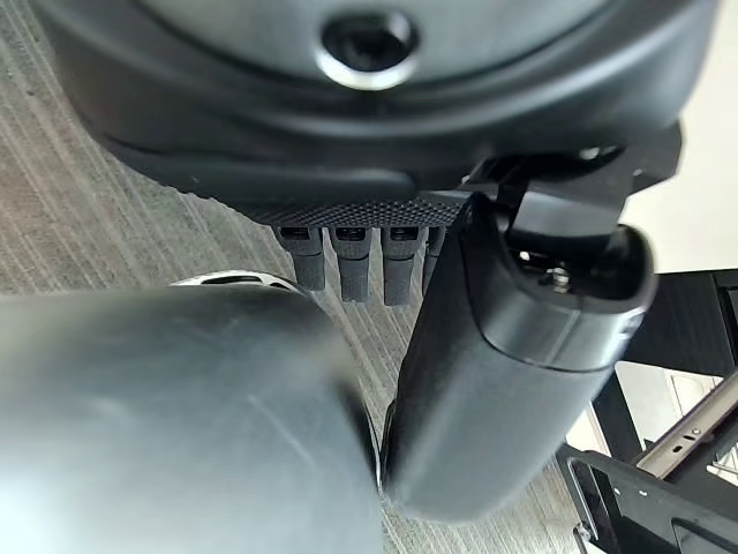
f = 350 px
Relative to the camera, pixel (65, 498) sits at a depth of 4.3 cm.
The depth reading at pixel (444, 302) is 6.7 cm.
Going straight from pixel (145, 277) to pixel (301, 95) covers 58.7 cm.
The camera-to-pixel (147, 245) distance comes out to 51.9 cm.
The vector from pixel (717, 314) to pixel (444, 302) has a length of 51.9 cm.
